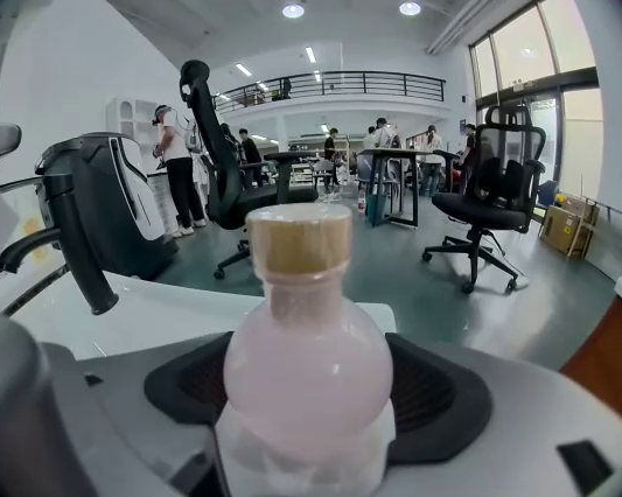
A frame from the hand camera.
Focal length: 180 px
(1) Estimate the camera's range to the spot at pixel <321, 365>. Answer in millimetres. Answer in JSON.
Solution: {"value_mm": 52}
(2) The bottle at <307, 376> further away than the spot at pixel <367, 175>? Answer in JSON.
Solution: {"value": false}
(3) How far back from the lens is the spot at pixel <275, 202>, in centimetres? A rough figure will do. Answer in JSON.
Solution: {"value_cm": 82}
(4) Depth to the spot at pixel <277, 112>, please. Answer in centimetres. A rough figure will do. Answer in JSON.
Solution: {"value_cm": 473}
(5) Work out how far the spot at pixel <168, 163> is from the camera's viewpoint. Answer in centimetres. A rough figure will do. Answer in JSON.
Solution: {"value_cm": 146}
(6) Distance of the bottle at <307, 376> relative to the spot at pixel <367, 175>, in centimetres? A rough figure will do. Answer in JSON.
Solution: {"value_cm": 249}
